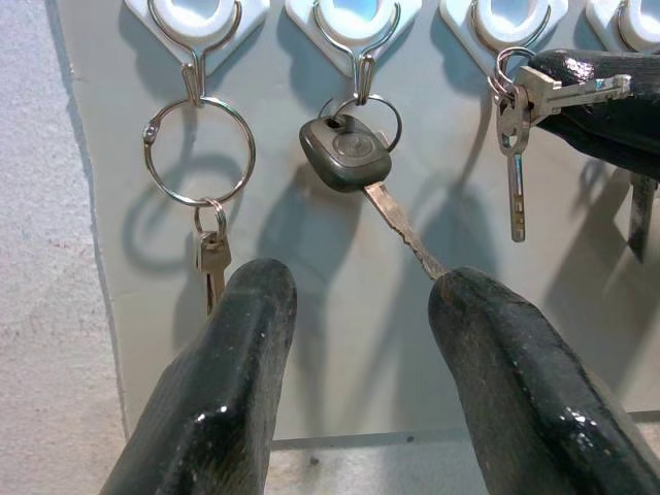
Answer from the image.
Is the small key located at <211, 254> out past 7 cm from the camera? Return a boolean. true
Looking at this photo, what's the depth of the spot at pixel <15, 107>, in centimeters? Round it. about 16 cm
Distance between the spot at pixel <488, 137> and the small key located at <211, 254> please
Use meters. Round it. about 0.13 m
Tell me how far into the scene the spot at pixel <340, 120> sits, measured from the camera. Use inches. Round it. about 6 in
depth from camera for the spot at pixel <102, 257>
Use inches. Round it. about 7 in
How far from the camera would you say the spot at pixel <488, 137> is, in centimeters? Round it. about 18 cm
